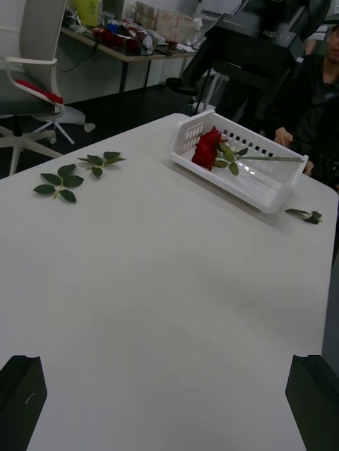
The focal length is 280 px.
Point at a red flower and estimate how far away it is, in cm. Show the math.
Location: (207, 147)
Opposite edges: (197, 143), (216, 150)
Size in pixels = sqrt((216 - 197)^2 + (150 - 143)^2) = 20 px
Real size: about 6.3 cm
Distance = focal length * real size / size in pixels = 280 * 6.3 / 20 = 88.2 cm
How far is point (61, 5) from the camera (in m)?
1.339
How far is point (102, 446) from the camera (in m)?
0.322
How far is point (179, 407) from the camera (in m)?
0.372
